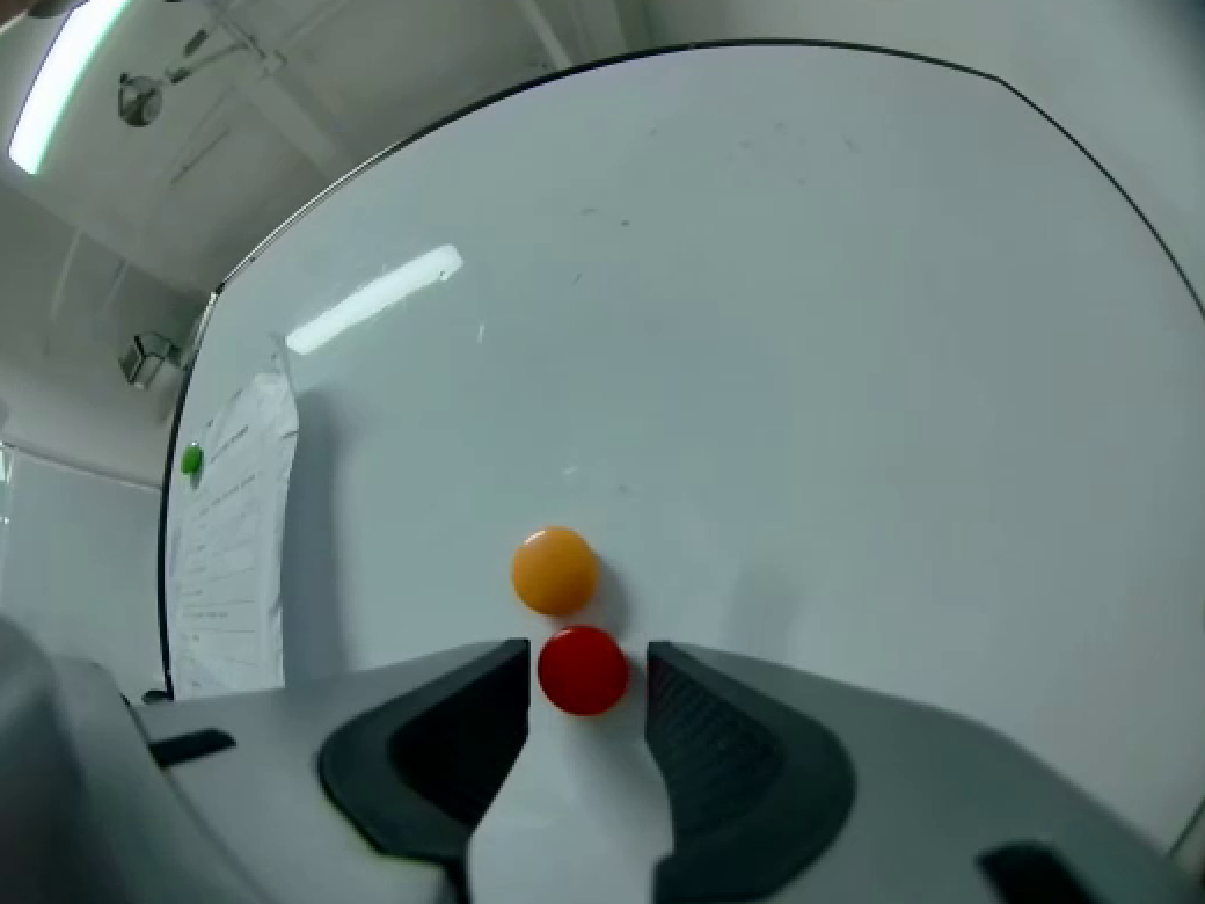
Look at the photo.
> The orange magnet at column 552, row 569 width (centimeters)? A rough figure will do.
3 centimeters
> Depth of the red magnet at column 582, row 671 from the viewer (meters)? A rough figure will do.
0.10 meters
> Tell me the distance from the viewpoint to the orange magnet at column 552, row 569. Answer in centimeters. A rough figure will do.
11 centimeters
